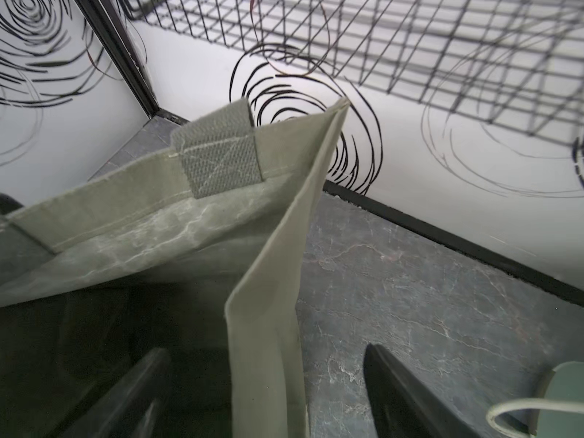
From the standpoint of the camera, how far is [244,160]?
11.1 cm

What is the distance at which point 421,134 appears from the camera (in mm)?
340

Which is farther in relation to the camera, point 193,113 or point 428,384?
point 193,113

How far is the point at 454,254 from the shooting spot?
0.394 meters

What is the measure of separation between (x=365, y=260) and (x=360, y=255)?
0.010 metres

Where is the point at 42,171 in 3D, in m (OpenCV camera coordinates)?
(-0.531, -0.094, 0.466)

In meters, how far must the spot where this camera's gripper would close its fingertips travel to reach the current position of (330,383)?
0.276

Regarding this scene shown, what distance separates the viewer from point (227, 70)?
430 mm

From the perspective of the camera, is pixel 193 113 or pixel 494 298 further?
pixel 193 113

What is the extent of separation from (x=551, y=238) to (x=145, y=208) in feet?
1.546

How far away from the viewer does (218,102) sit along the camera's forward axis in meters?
0.500

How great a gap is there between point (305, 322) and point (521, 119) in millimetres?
326

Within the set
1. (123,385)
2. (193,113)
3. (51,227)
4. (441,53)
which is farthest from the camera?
(193,113)

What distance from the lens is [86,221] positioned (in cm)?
11.4

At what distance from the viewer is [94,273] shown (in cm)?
13.1

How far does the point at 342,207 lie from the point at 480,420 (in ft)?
0.975

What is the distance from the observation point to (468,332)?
0.347m

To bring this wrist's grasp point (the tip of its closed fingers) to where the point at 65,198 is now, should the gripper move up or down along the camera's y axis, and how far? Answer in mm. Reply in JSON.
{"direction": "up", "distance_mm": 59}

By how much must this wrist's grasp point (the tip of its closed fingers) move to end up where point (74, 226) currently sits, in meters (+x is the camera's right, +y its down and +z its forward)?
(-0.100, -0.047, 0.017)

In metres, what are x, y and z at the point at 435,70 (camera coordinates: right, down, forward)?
(0.152, -0.148, 0.280)

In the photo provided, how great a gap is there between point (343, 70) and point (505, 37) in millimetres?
156

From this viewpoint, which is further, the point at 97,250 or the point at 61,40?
the point at 61,40

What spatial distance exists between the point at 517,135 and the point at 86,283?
411 mm

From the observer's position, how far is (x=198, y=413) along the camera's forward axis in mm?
295

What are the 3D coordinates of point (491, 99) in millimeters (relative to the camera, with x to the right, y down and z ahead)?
(203, -115, 276)

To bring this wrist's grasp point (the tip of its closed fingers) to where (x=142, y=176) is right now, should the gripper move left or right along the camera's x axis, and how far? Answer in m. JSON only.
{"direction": "left", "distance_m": 0.063}

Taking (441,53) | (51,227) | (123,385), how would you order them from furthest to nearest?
(441,53)
(51,227)
(123,385)
